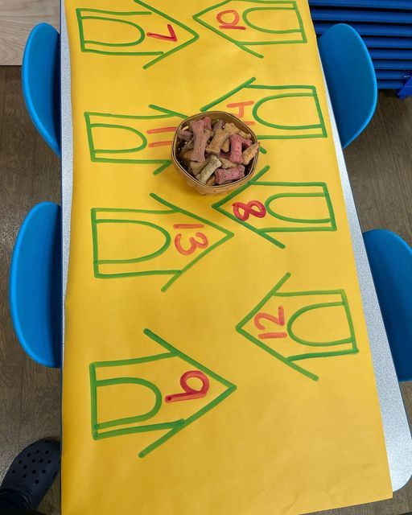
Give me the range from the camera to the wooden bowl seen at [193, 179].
Depth: 113.8 cm.
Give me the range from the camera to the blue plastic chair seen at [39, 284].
Depth: 124.0 cm.
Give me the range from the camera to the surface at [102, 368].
Depth: 110.2 cm.
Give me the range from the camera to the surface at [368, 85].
Depth: 139.5 cm.
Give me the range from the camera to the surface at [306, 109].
Depth: 132.7 cm.
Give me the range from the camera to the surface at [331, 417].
Depth: 112.3 cm.
